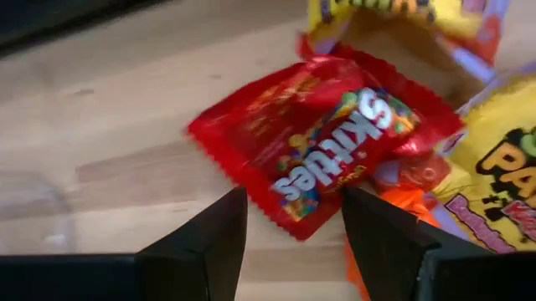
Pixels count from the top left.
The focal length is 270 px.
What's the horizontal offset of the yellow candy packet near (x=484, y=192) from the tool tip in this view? The TCP must translate sideways to align with the yellow candy packet near (x=484, y=192), by 0.058 m to the right.
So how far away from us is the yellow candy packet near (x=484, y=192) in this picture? Measured from the camera, the yellow candy packet near (x=484, y=192) is 0.088 m away.
